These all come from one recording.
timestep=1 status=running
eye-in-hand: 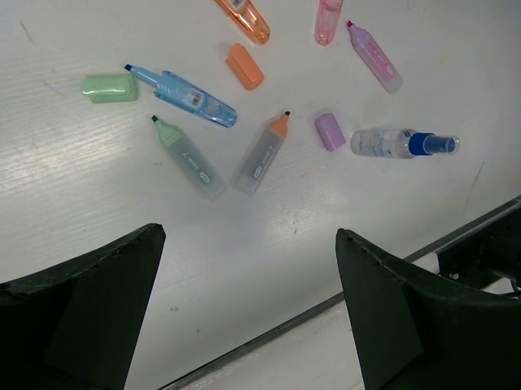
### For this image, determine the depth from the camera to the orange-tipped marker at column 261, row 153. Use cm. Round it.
35 cm

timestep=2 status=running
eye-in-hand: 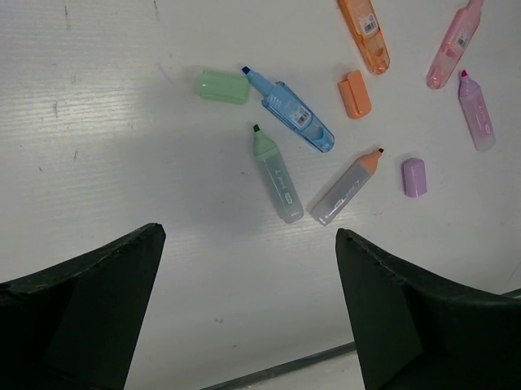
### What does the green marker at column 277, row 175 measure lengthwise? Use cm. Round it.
10 cm

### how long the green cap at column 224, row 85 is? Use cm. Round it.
4 cm

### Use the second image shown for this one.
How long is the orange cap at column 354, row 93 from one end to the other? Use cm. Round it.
4 cm

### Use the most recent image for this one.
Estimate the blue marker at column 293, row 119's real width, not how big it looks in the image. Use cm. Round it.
3 cm

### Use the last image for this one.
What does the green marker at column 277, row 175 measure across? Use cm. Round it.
2 cm

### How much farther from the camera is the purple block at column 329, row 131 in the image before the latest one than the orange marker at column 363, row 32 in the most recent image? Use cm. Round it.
7 cm

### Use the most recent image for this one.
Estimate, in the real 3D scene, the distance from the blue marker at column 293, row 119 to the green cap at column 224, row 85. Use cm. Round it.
7 cm

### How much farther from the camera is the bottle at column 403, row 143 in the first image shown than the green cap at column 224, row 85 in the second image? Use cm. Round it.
5 cm

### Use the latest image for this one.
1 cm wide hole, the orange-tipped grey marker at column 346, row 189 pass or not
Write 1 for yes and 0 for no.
0

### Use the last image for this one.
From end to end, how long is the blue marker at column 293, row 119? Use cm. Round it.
11 cm

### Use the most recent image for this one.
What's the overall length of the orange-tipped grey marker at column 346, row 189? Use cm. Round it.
10 cm

